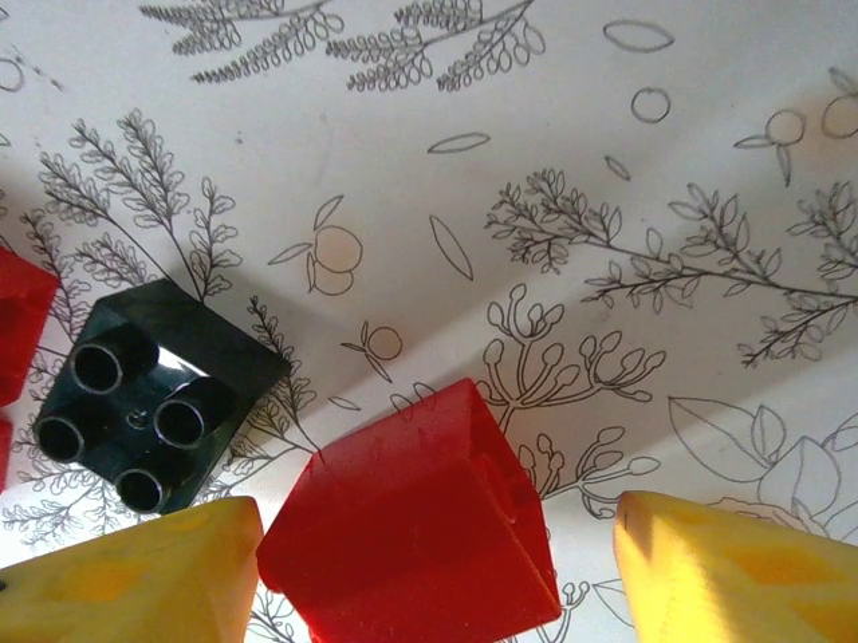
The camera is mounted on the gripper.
A cursor meant for the red brick located at (416,529) was placed on the black brick located at (141,395) by mistake. Which direction, as seen in this photo, corrects it: right or left?
Answer: right
If a vertical crop line were drawn between the black brick located at (141,395) and the red brick located at (416,529), which side, left or right, should you keep to retain the red brick located at (416,529)?
Answer: right
After a quarter turn clockwise of the image, which of the red brick located at (416,529) or the black brick located at (141,395) lies closer to the left edge?
Answer: the red brick
